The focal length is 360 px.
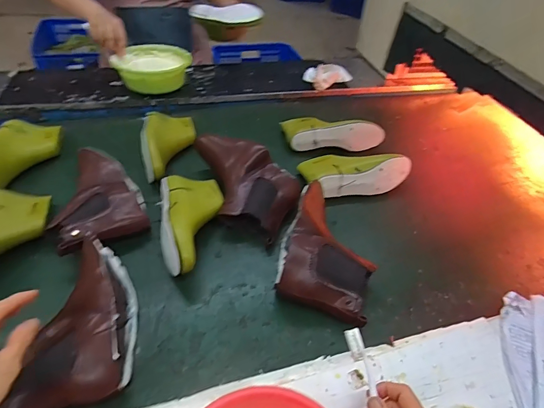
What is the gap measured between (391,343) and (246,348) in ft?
0.68

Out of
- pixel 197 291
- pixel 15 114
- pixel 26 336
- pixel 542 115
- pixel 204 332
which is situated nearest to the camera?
pixel 26 336

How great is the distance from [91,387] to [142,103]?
0.73 metres

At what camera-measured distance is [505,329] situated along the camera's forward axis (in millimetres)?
538

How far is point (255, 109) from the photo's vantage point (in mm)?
1065

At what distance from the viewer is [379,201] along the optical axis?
790 millimetres

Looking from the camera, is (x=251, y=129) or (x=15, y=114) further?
(x=251, y=129)

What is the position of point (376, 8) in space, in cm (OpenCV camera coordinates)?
(34.1, -63.7, 116.6)

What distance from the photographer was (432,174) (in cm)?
99.1

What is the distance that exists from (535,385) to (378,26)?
3.568 ft

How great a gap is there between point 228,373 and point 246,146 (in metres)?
0.43

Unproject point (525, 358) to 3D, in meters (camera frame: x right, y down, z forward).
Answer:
(0.368, 0.224, 0.507)

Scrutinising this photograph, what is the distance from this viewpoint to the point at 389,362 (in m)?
0.49

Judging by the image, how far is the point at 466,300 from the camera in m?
0.61

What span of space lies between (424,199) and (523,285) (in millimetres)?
414

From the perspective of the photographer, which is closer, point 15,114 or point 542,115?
point 542,115

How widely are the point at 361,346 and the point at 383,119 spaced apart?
777 millimetres

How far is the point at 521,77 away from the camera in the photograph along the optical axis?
70.4 centimetres

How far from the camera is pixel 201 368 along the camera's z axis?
0.51 metres

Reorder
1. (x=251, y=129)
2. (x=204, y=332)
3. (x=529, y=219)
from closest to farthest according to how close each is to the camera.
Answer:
1. (x=204, y=332)
2. (x=529, y=219)
3. (x=251, y=129)

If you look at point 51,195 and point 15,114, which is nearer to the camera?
point 51,195

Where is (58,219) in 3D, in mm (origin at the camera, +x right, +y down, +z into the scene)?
(-358, 26, 633)

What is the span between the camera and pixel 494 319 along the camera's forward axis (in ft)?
1.80
